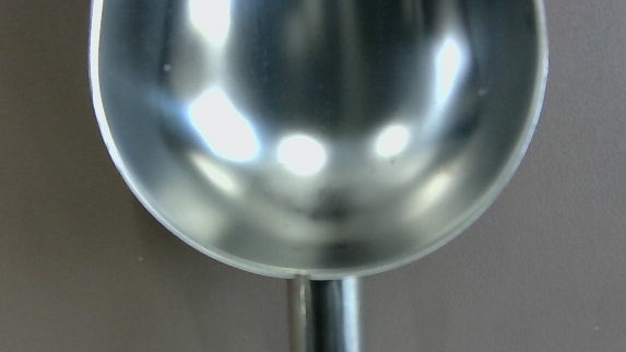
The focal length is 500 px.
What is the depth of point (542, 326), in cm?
16.5
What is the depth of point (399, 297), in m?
0.164
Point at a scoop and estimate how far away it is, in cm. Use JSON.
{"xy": [319, 82], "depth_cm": 12.7}
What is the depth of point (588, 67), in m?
0.148
